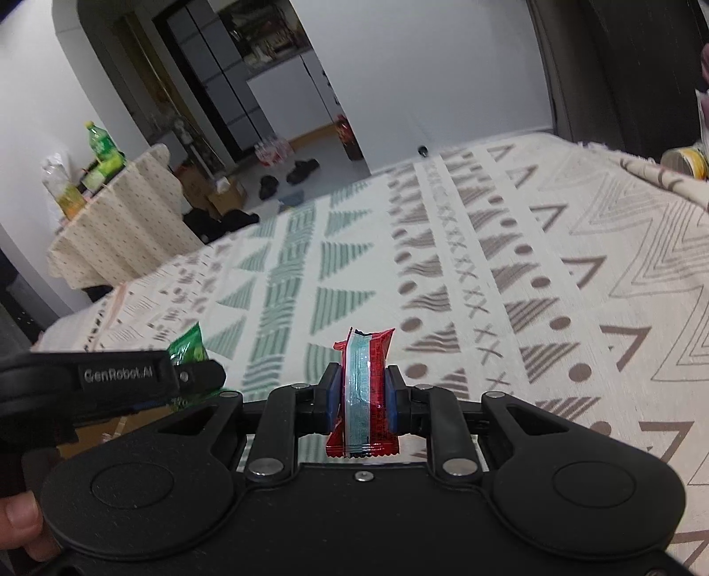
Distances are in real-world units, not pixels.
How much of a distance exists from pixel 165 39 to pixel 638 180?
145.32 inches

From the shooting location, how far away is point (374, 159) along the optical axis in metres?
1.434

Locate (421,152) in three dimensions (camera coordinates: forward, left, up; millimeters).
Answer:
(1373, -258, 620)

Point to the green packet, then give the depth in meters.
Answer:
[188, 348], 0.174 meters

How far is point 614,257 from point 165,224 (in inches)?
42.17

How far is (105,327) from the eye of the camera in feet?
2.085

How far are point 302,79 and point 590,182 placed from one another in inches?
97.70

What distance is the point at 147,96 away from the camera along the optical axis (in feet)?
7.532

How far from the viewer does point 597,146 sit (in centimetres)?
35.6

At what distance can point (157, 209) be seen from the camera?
849 millimetres

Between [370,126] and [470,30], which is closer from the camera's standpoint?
[470,30]

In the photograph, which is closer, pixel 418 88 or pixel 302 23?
pixel 302 23

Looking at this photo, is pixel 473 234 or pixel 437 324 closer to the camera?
pixel 437 324

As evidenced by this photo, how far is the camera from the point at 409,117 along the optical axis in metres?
1.271

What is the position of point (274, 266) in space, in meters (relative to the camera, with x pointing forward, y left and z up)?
(0.467, 0.129, 0.035)

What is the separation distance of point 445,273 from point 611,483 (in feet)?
0.925

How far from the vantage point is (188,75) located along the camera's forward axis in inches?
93.64

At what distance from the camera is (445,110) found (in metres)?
1.237
